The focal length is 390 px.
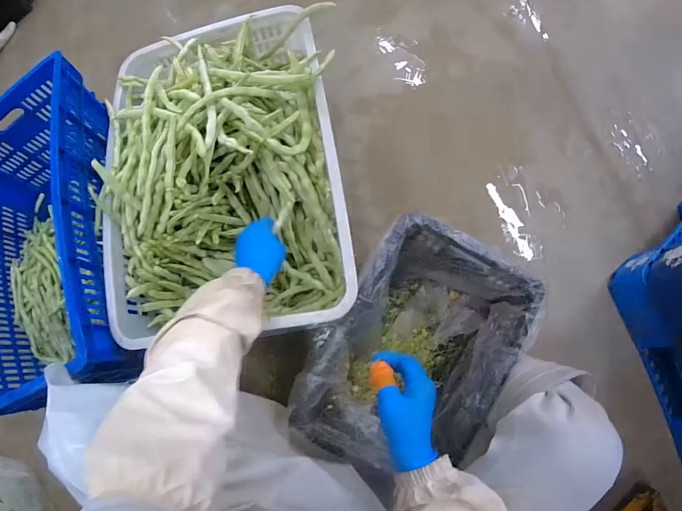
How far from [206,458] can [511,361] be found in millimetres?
470

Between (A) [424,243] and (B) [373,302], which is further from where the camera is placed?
(A) [424,243]

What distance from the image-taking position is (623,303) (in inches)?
26.15

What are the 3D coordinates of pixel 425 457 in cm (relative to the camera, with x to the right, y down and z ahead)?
(8.5, 20.5, 35.1)

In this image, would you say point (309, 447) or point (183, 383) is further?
point (309, 447)

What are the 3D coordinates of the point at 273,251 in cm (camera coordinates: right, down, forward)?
(-9.1, -0.6, 51.5)

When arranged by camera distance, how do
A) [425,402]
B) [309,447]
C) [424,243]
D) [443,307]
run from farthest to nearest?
[443,307]
[424,243]
[309,447]
[425,402]

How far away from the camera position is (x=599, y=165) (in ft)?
2.53

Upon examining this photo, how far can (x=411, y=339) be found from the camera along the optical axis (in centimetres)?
73.3

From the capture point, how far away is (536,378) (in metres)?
0.47

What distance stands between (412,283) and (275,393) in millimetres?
362

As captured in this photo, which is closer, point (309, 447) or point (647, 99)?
point (309, 447)

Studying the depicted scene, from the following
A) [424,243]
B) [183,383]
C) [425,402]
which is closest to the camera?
[183,383]

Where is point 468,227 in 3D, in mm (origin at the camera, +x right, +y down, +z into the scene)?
(269, -61, 794)

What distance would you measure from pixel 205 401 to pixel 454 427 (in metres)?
0.41

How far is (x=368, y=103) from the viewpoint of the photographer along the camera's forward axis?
846mm

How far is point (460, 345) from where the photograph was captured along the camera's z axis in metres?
0.74

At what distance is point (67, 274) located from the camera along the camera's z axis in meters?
0.45

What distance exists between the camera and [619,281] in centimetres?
66.7

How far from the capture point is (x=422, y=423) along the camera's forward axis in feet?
1.21

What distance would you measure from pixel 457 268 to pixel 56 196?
0.66m

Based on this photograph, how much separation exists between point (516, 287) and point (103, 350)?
0.64m

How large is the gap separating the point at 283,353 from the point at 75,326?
0.42 m
